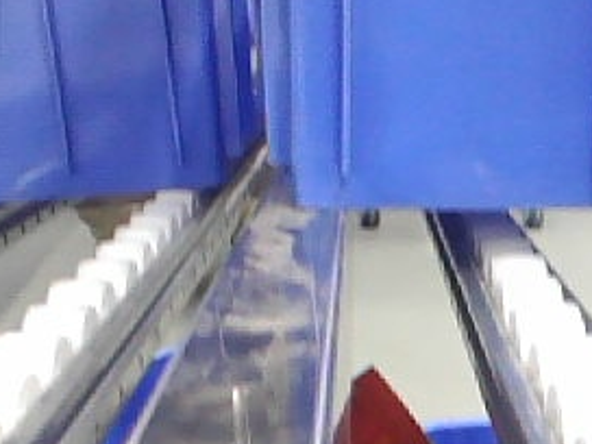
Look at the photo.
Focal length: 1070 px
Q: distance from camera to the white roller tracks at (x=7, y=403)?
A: 13.3 inches
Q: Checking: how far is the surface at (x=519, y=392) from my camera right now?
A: 12.7 inches
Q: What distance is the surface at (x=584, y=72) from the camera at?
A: 16.4 inches
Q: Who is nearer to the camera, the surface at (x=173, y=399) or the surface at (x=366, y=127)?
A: the surface at (x=173, y=399)
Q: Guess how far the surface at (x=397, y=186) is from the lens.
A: 16.9 inches
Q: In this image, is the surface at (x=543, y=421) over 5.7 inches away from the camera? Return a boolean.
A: true
